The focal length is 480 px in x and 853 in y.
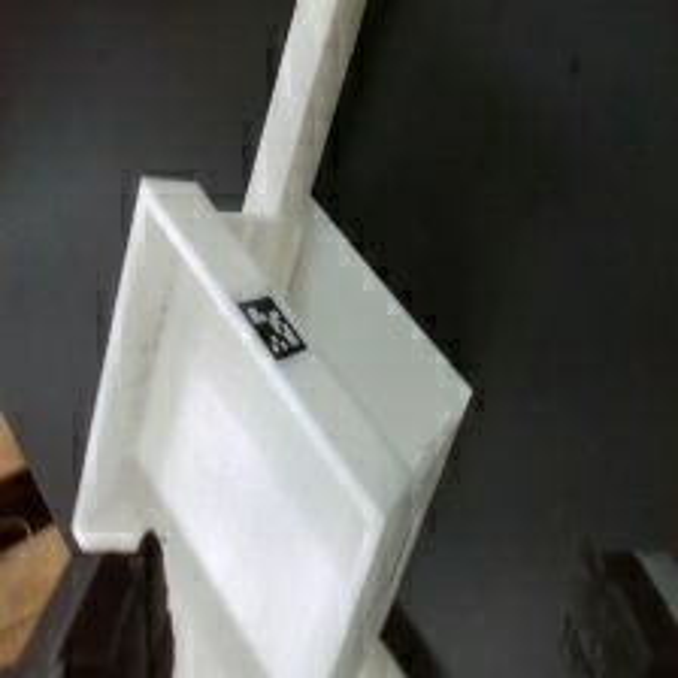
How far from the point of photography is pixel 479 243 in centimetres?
24.5

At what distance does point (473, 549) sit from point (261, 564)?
0.121 m

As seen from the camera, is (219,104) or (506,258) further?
(219,104)

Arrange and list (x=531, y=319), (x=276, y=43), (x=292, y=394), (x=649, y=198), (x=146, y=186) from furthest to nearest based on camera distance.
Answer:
(x=276, y=43) → (x=531, y=319) → (x=649, y=198) → (x=146, y=186) → (x=292, y=394)

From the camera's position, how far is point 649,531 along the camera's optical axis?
22.0 cm

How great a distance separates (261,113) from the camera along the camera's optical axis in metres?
0.301

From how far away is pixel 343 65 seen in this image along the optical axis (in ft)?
0.873

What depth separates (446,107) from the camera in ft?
0.814

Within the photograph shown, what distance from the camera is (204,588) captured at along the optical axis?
0.208m

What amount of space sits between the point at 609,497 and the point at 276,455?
15.8cm

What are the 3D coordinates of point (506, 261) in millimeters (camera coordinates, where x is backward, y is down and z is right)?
(-240, -20, 82)

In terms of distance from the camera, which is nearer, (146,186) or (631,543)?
(146,186)

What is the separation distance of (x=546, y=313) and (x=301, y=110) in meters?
0.136

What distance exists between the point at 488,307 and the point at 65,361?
0.351 m

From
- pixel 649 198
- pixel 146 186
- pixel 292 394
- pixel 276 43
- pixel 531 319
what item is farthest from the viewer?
pixel 276 43

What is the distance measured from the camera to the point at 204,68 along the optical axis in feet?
1.045

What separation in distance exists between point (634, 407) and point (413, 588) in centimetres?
12.5

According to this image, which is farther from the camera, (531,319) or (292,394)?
(531,319)

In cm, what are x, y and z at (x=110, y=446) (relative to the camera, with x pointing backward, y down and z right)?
(-20.6, 2.7, -10.0)

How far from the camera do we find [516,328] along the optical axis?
24.0 cm

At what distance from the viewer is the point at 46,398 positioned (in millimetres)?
423

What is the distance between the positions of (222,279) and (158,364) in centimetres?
6.1

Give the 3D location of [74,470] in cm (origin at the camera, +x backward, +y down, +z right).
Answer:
(-41.2, 6.6, -23.1)
